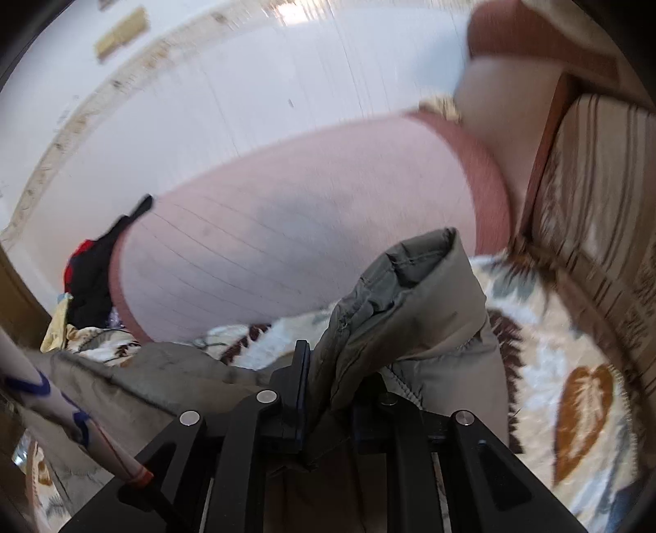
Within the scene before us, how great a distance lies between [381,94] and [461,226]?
37.2 centimetres

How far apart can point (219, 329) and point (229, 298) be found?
68mm

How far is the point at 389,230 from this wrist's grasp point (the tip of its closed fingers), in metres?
0.253

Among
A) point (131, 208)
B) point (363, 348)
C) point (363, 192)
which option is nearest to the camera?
point (363, 348)

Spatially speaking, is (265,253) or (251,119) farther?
(251,119)

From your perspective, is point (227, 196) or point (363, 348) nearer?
point (363, 348)

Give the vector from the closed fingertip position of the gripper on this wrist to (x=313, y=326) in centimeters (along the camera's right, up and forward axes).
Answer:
(-1.6, -2.9, 24.1)

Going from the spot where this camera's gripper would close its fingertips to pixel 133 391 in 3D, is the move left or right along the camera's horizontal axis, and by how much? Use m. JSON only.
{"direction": "left", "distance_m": 0.114}

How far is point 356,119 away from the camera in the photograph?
49.1 cm

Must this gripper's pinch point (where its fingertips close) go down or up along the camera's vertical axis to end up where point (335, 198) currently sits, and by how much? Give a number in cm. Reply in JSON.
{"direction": "up", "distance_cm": 15.3}

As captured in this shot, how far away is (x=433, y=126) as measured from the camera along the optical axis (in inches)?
14.67

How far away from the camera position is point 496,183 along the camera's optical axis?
12.95 inches

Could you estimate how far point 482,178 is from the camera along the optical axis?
324 mm

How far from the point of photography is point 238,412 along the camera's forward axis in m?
0.067

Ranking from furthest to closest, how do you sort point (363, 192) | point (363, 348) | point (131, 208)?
point (131, 208), point (363, 192), point (363, 348)

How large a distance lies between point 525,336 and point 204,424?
353 millimetres

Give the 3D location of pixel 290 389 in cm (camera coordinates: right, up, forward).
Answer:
(-1.2, -3.8, 8.2)

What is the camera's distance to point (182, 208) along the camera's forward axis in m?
0.396

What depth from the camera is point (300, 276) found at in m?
0.359

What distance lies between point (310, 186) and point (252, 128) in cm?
28.7

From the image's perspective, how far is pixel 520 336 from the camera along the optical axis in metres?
0.249

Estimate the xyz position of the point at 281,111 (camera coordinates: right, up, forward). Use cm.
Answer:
(-9.3, 38.1, 46.3)

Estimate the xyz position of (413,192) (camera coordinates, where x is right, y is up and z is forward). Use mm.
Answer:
(128, 128, 329)

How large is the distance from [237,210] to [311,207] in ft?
0.383

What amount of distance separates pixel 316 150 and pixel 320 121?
170mm

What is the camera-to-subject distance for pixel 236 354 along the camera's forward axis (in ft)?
1.210
